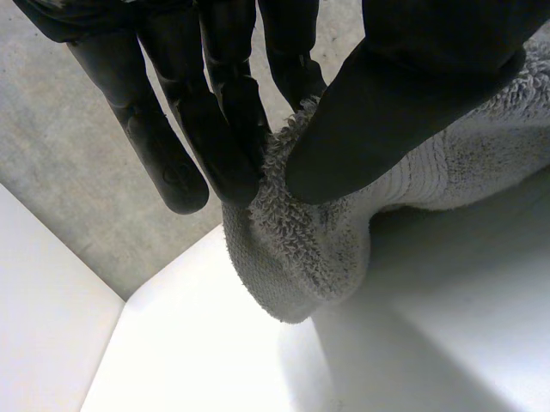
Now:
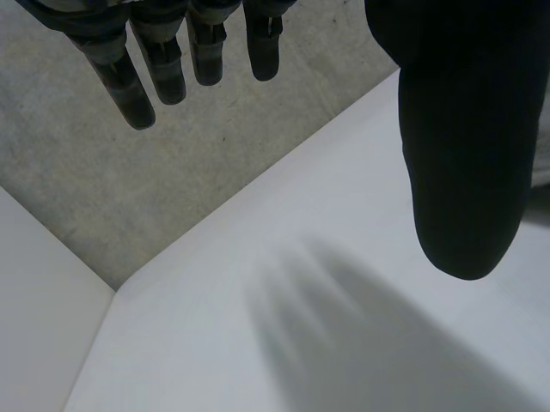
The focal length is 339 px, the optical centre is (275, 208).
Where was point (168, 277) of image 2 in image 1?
[173, 288]
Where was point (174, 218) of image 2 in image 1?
[179, 234]
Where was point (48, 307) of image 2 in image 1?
[67, 315]
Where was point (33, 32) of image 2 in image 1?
[57, 71]
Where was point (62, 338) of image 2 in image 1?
[79, 343]
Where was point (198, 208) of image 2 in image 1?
[201, 224]
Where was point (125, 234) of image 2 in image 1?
[135, 249]
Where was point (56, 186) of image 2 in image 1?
[73, 206]
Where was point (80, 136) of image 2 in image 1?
[95, 161]
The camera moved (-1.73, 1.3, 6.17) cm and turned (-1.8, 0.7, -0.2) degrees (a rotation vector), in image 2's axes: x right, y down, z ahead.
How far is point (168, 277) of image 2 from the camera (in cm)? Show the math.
In image 1: (173, 288)
Lens distortion: small
Corrected for the turn = (173, 288) rotated by (1.8, -0.7, 0.2) degrees = (169, 277)
Shift in x = 169 - 168 = 1 px, too small to triangulate
Depth: about 55.4 cm
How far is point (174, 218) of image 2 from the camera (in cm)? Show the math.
In image 1: (179, 234)
Lens distortion: small
Corrected for the turn = (179, 234) rotated by (1.8, -0.7, 0.2) degrees = (175, 223)
Shift in y = 223 - 218 = 5 px, too small to triangulate
Depth: about 67.2 cm
